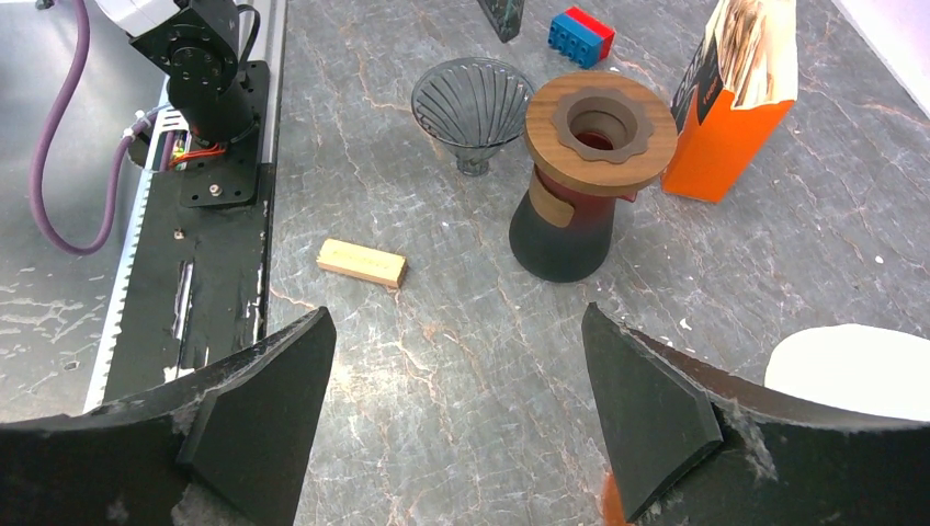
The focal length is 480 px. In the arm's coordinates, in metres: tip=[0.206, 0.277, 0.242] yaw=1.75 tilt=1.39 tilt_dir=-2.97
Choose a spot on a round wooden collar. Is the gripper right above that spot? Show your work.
Round wooden collar: pixel (596, 178)
Where the gripper would land: (454, 439)
Gap right in the picture ≈ 0.086 m
Gap up in the picture ≈ 0.130 m
Picture right, in the arm's axes = (cos(yaw), sin(yaw)) = (cos(1.75), sin(1.75)) = (-0.178, 0.984)
Picture up, in the arm's axes = (-sin(yaw), cos(yaw)) = (-0.984, -0.178)
Move = gap right · picture right + gap up · picture up = 0.086 · (-0.178, 0.984) + 0.130 · (-0.984, -0.178) = (-0.143, 0.061) m
Goal = tip + move = (0.206, 0.277) + (-0.143, 0.061) = (0.063, 0.338) m
Distance to move = √((-0.143)² + 0.061²) = 0.155 m
Lined up (within 0.02 m)? 0.155 ≥ 0.02, so no
